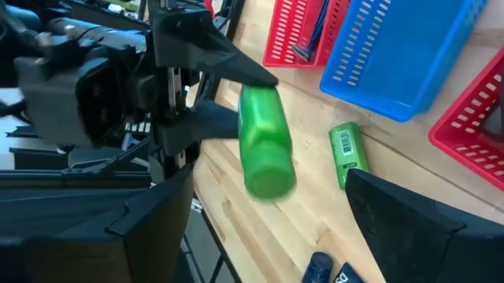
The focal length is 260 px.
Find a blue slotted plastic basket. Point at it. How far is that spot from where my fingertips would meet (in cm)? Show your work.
Where the fingertips would meet: pixel (275, 183), depth ≈ 10.9 cm
Blue slotted plastic basket: pixel (403, 36), depth ≈ 28.1 cm
Ahead = object depth - fingertip depth = 28.1 - 10.9 = 17.2 cm
Right of the fingertips ≈ 15.9 cm
Down from the fingertips ≈ -13.3 cm
Distance = √(ahead² + right² + down²) = √(17.2² + 15.9² + (-13.3)²) = 26.9 cm
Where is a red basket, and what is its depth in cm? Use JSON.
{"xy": [296, 12], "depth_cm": 39.5}
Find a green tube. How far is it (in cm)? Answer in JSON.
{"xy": [263, 128], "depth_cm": 13.8}
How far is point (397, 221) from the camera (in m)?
0.08
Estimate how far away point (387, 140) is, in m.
0.29
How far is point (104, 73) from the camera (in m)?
0.17
